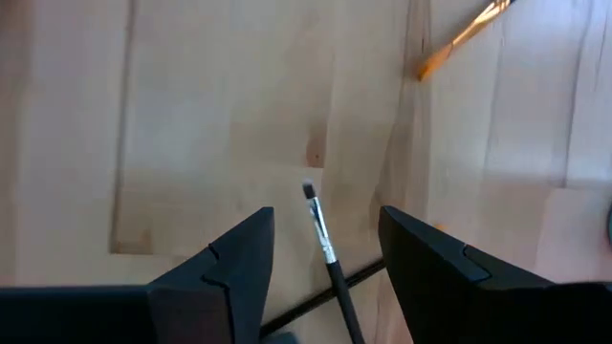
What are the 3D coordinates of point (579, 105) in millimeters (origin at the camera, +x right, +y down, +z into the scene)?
(156, -36, 175)

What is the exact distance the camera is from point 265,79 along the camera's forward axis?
0.14m

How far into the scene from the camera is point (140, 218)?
0.420 ft

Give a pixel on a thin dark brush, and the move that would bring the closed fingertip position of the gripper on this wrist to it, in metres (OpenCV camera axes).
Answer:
[328,250], offset (0.001, 0.019, 0.032)

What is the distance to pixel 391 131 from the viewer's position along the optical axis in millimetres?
150

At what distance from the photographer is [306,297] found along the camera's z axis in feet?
0.48

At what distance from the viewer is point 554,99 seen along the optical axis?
171 millimetres

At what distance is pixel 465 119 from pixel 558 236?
0.09 meters

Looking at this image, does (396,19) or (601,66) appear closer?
(396,19)

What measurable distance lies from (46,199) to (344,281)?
0.13 meters

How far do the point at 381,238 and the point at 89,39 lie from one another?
0.438ft

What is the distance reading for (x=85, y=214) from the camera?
0.12m

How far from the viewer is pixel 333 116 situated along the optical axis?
5.65 inches

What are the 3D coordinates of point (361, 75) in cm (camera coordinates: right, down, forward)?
(2.7, -4.4, 14.5)

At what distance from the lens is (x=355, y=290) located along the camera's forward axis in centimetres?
15.1

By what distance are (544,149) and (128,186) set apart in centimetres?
21.2

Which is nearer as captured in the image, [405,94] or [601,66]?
[405,94]

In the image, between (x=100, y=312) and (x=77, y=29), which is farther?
(x=77, y=29)
